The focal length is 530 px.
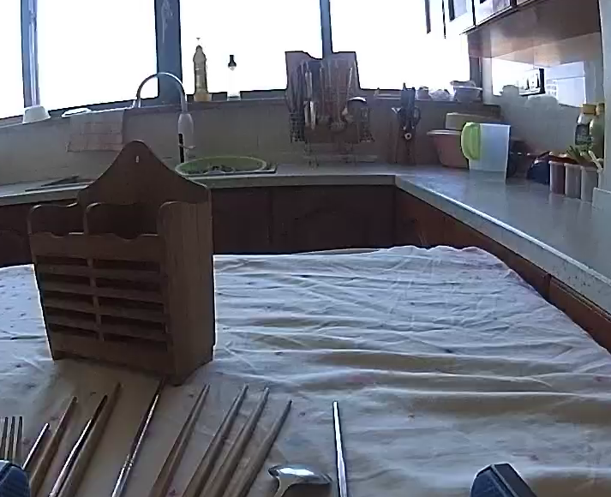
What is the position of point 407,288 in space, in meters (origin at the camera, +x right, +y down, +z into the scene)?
(0.122, 0.046, 0.624)

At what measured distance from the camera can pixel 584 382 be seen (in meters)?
0.372

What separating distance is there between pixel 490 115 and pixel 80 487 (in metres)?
2.099

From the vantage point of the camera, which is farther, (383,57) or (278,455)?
(383,57)

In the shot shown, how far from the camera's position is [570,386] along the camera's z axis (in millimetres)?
367

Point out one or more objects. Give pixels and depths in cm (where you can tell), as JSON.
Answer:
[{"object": "metal fork", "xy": [6, 438], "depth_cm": 29.5}, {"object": "brown wooden utensil holder", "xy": [126, 282], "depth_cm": 38.4}, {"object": "sink", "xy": [220, 166]}]

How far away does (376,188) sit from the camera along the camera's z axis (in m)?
1.522

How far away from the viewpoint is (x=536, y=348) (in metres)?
0.443

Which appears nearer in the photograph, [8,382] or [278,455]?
[278,455]

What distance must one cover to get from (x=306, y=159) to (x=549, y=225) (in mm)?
1268

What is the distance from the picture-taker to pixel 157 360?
0.391 meters

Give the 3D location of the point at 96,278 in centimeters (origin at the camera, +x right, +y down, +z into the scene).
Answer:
(-16.4, 2.2, 39.4)

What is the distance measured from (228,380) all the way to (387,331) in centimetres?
16.9

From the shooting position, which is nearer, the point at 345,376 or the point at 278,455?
the point at 278,455

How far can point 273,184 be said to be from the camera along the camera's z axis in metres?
1.517

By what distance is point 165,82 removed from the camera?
2.113 m

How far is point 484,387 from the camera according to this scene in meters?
0.373

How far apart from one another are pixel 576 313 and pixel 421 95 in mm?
1574
